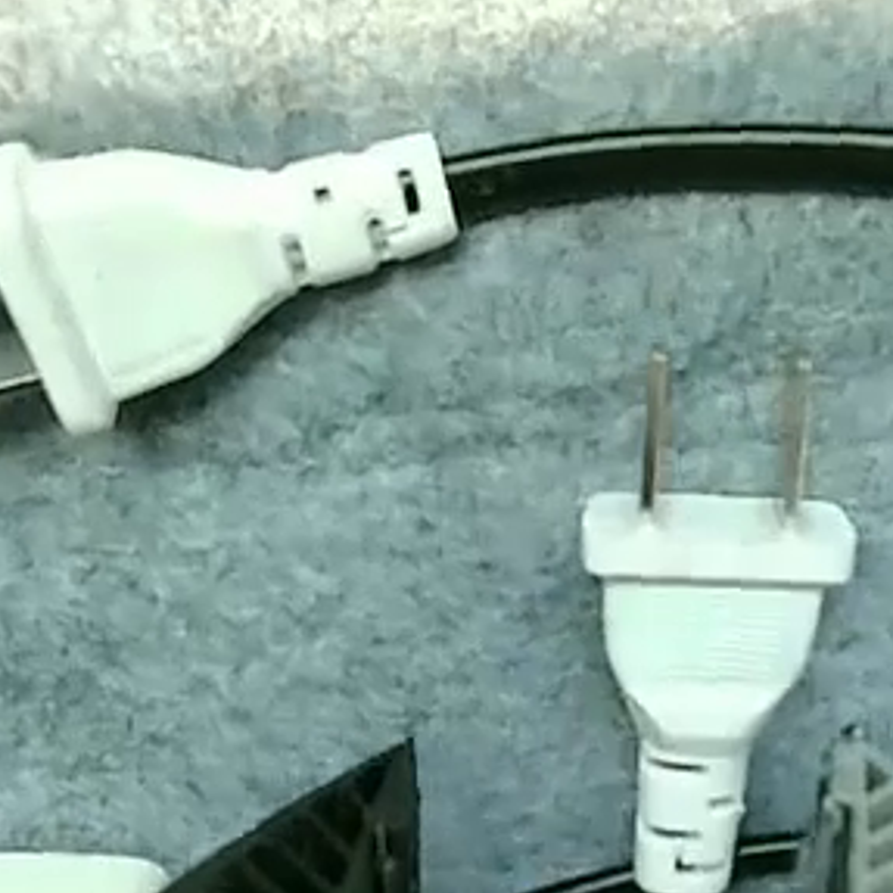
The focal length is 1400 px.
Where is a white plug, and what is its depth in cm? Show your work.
Position in the image: (135, 262)
Edge pixels: (7, 305), (383, 140)
Size in the image = √((383 - 7)² + (305 - 140)²) = 411 px
Physical size ≈ 3.6 cm
Distance from the camera = focal length × physical size / size in the image = 1400 × 3.6 / 411 = 12.3 cm
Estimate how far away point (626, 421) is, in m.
0.132
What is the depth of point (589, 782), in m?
0.145
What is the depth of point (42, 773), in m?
0.151
